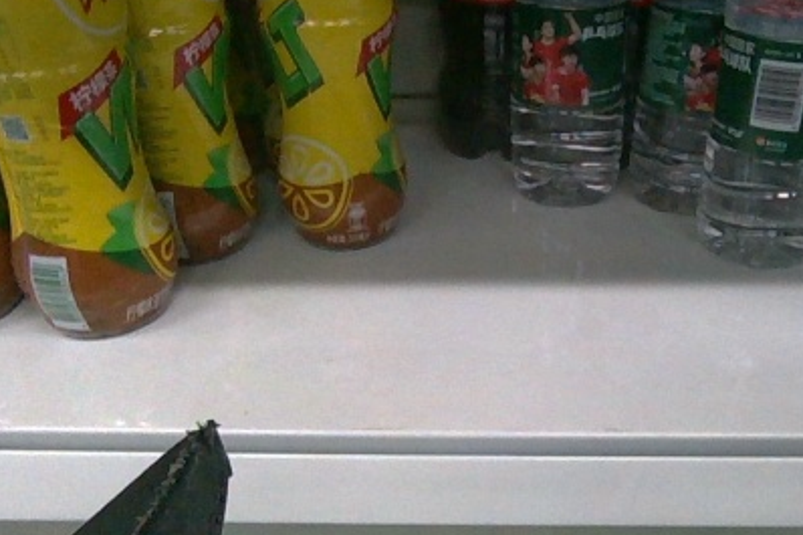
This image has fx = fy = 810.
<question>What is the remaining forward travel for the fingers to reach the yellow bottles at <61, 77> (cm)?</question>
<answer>About 22.0 cm.</answer>
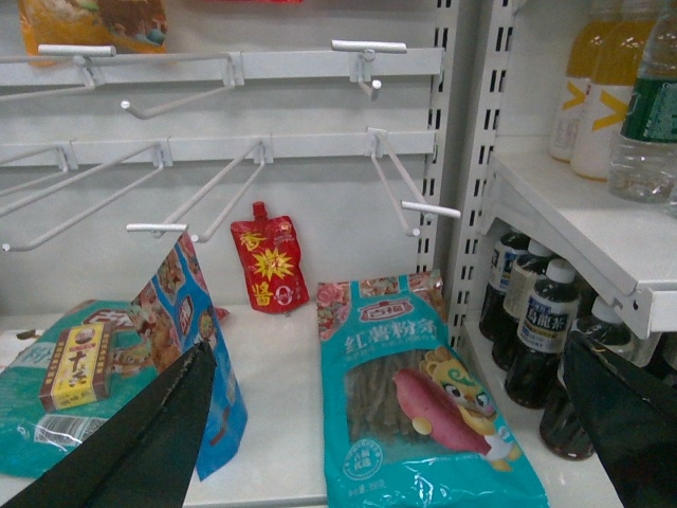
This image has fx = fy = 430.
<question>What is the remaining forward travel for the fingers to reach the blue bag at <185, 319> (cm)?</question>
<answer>About 24.2 cm.</answer>
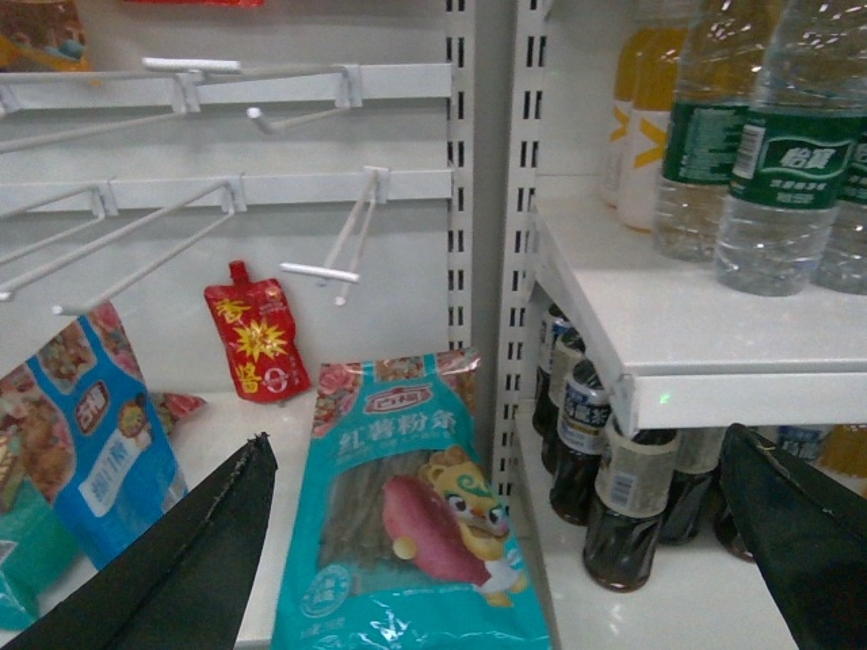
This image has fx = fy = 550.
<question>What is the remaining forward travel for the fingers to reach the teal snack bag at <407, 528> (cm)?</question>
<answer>About 22.6 cm.</answer>
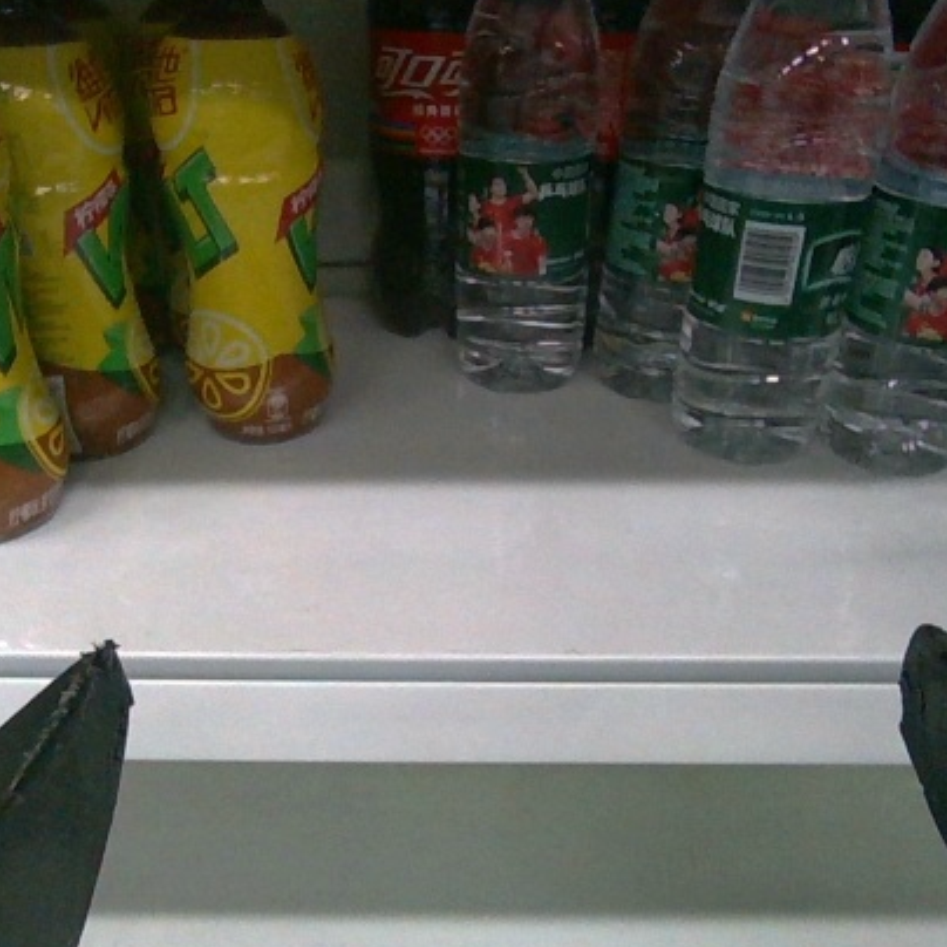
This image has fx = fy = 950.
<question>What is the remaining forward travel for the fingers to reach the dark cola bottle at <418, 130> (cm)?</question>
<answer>About 41.4 cm.</answer>
